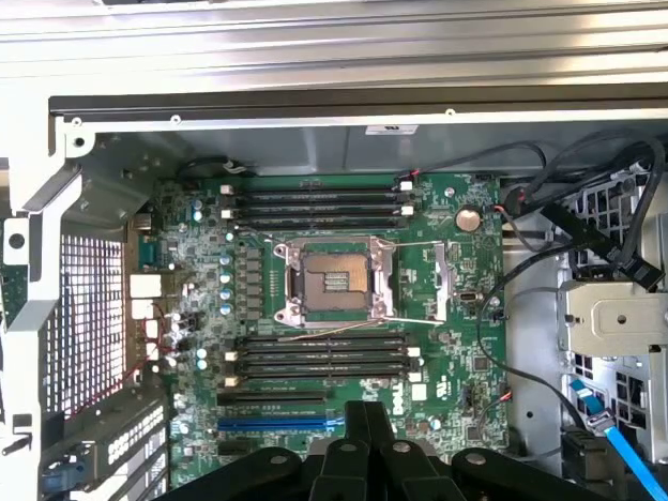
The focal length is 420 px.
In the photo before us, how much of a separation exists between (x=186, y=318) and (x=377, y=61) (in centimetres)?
28.2

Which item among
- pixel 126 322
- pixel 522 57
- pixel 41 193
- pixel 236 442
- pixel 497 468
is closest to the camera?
pixel 497 468

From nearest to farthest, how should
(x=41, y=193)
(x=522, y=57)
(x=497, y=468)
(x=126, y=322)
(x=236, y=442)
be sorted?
1. (x=497, y=468)
2. (x=41, y=193)
3. (x=126, y=322)
4. (x=236, y=442)
5. (x=522, y=57)

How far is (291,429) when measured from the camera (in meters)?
0.35

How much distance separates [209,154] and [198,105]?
9.3 centimetres

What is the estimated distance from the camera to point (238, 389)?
0.35 metres

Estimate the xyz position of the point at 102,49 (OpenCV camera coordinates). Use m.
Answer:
(-0.214, -0.186, 0.387)

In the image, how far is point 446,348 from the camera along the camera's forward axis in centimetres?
35.6

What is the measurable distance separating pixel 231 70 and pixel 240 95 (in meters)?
0.20

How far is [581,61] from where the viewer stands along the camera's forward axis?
0.38 m

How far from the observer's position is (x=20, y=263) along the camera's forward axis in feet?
0.73

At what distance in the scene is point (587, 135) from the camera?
10.05 inches

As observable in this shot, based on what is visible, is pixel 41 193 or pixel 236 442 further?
pixel 236 442

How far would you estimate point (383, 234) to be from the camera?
1.184 ft

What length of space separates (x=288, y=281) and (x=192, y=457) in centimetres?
17.1

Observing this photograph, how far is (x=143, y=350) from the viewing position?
34.0 centimetres

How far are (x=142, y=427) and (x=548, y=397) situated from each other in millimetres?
335

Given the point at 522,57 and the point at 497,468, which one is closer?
the point at 497,468

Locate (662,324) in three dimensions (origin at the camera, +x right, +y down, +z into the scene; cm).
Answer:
(23.2, 5.3, 29.5)

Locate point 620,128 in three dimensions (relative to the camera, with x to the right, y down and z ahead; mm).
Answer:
(167, -71, 244)

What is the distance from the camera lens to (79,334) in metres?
0.26

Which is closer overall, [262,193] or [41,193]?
[41,193]

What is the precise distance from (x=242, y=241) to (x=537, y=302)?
0.26 m
